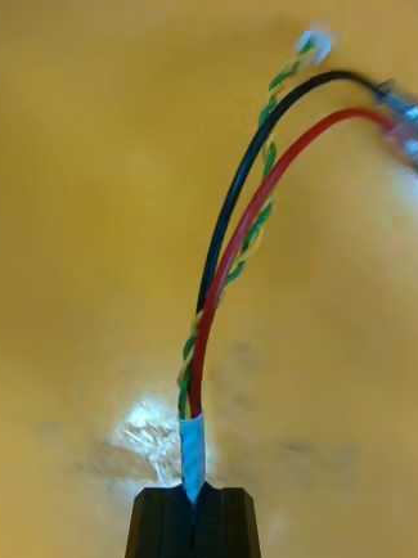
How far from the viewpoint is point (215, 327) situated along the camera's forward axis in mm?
132

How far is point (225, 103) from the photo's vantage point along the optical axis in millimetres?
108

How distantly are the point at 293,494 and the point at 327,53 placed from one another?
0.126 metres

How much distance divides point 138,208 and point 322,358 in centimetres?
6.3

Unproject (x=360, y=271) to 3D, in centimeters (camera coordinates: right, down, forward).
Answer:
(3.7, -0.2, 12.6)

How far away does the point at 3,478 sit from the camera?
154 millimetres

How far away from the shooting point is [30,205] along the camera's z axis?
0.383 ft

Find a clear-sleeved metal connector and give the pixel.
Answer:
(416,138)

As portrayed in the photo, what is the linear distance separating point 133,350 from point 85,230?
3.5 centimetres

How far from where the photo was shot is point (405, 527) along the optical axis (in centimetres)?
16.7

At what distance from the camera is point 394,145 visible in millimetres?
112

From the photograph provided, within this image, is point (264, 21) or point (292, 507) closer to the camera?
point (264, 21)

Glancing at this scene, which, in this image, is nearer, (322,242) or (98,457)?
(322,242)

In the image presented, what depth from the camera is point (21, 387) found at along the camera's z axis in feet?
0.458

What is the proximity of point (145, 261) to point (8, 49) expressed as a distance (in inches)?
2.17

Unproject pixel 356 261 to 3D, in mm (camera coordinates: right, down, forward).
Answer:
(36, -4, 125)

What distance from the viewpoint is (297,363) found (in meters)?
0.137

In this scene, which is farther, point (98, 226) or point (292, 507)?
point (292, 507)
